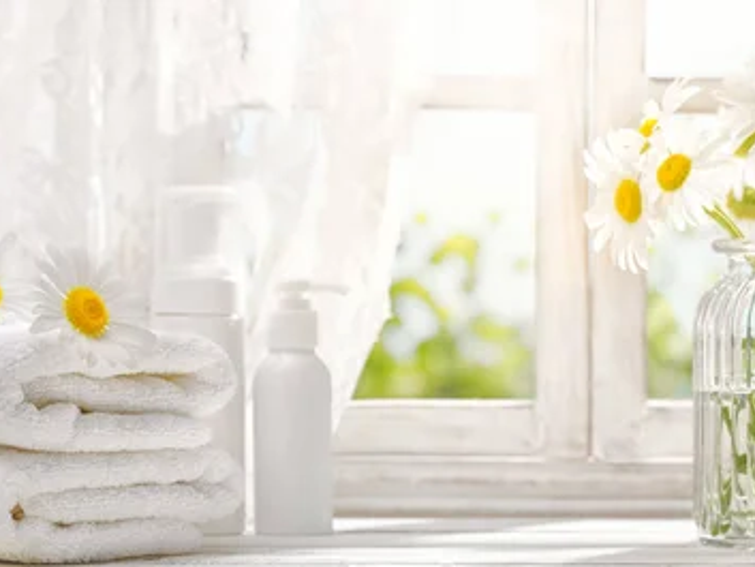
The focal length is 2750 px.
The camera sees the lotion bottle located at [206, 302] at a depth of 5 ft.
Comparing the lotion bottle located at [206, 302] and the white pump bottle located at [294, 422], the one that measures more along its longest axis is the lotion bottle.
